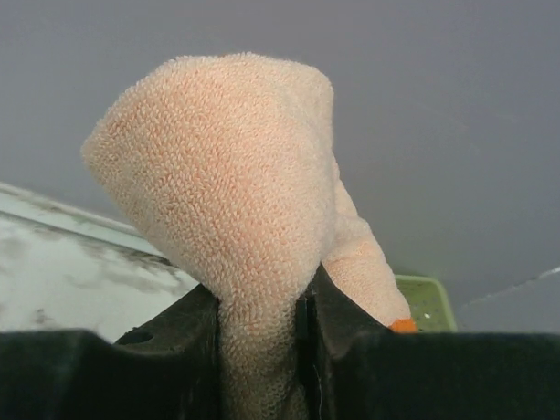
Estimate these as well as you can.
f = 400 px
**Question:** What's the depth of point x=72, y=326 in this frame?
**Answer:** 38.1 cm from the camera.

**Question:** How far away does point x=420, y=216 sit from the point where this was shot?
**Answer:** Point x=420, y=216 sits about 39.0 cm away.

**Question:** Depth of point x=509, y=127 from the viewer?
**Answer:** It's roughly 28.2 cm from the lens.

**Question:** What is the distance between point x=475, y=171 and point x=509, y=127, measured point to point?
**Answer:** About 5.2 cm, straight-line.

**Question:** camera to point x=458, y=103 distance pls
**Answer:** 27.1 cm from the camera.

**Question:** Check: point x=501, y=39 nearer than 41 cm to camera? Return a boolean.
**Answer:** true

